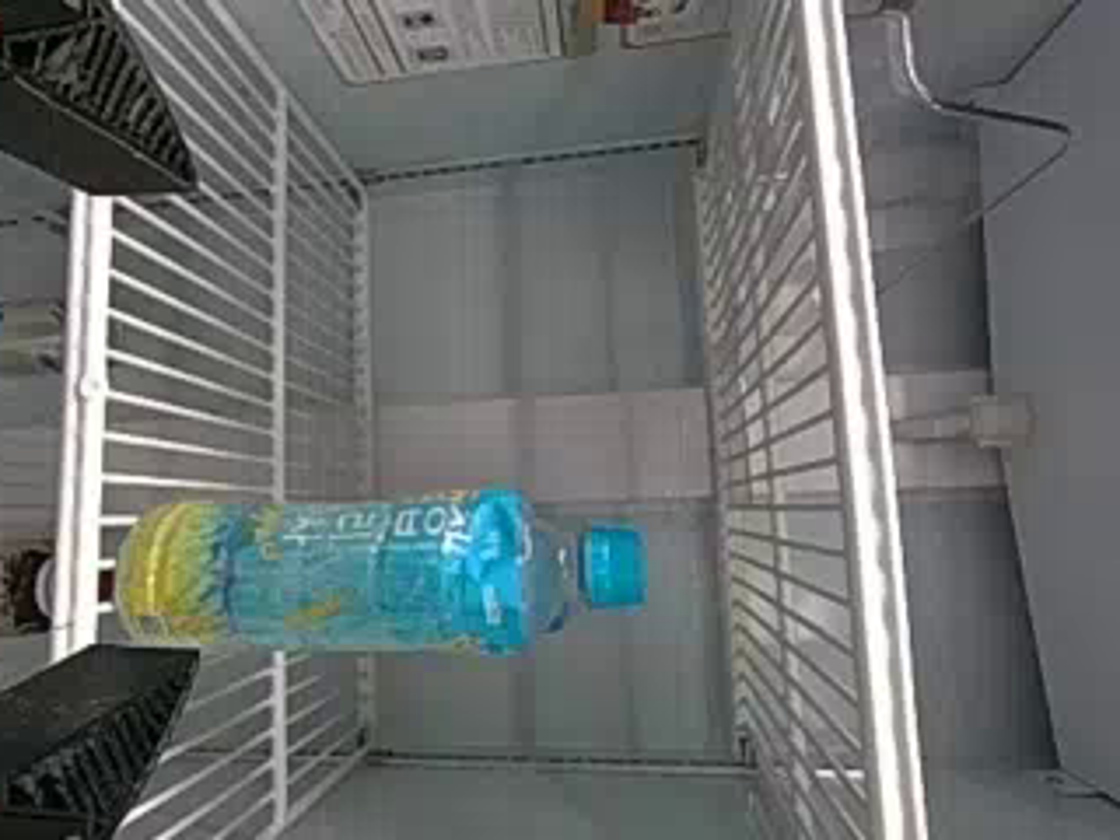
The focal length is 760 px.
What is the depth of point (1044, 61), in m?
0.470
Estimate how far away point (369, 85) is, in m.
0.502
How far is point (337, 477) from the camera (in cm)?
56.9
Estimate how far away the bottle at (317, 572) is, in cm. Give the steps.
Physical size ≈ 20.3 cm
Edges: (117, 572), (642, 572)
Size in pixels = 642 - 117 = 525 px
Depth = focal length × physical size / size in pixels = 760 × 20.3 / 525 = 29.4 cm
